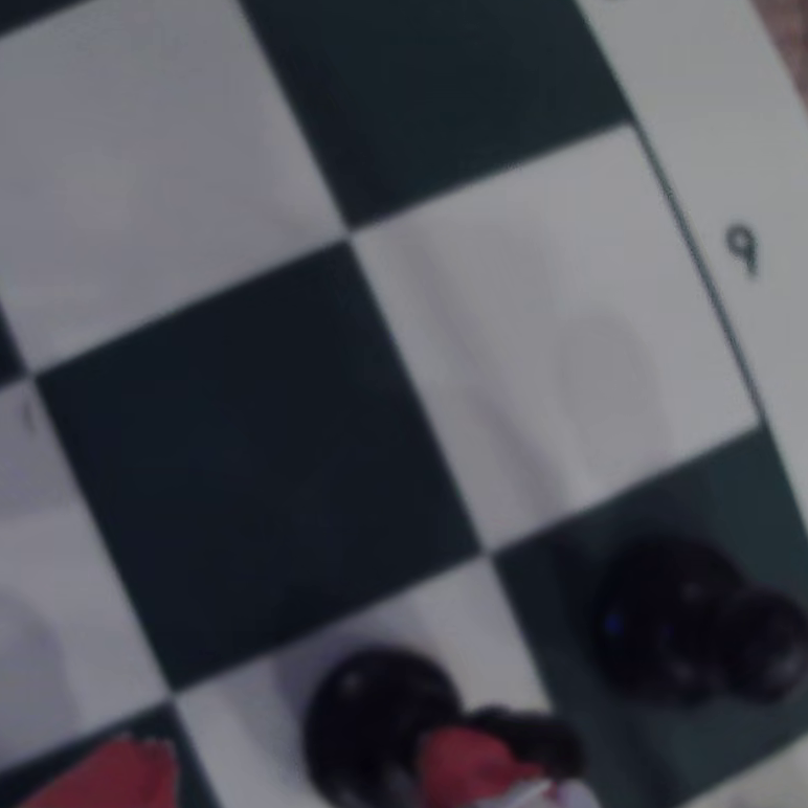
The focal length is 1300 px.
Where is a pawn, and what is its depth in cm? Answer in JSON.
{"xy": [698, 634], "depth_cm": 12.0}
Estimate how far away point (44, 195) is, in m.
0.135
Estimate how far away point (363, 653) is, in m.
0.137
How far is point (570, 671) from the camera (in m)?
0.141
